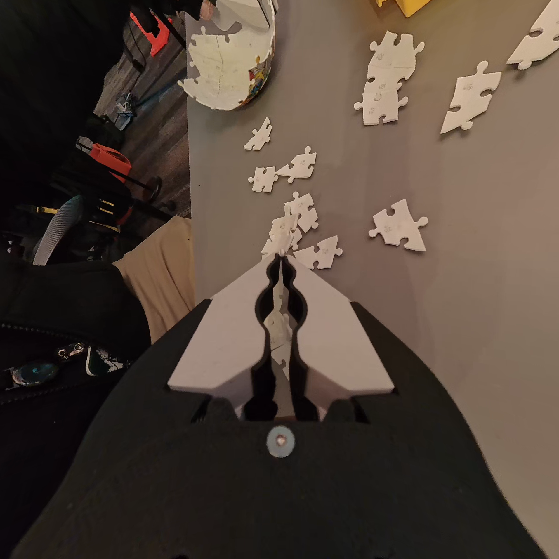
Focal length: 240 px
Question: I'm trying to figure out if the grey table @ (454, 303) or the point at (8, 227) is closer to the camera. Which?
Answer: grey table @ (454, 303)

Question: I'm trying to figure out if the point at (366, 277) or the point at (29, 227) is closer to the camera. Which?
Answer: point at (366, 277)

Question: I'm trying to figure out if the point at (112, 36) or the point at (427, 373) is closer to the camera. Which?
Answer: point at (427, 373)

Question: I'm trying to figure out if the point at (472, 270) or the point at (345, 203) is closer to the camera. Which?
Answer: point at (472, 270)

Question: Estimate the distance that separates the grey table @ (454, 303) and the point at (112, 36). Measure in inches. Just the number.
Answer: 15.9

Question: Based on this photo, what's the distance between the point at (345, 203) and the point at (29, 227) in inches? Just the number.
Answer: 65.2

